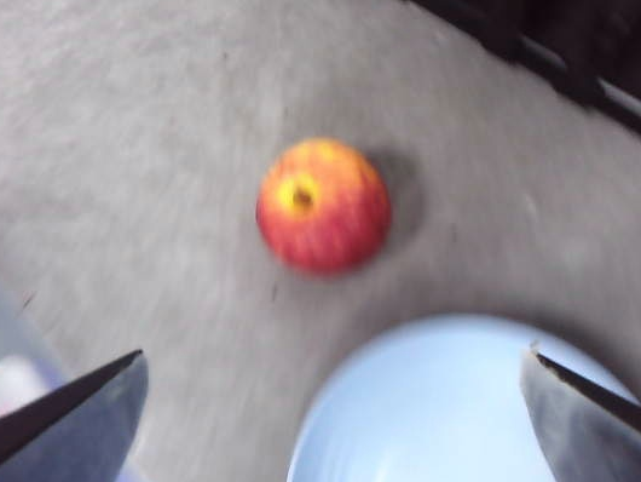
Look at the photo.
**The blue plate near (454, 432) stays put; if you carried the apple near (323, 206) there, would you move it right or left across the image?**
Right.

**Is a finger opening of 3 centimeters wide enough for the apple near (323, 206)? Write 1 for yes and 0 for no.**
0

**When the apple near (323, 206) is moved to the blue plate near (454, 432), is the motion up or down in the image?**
Down.

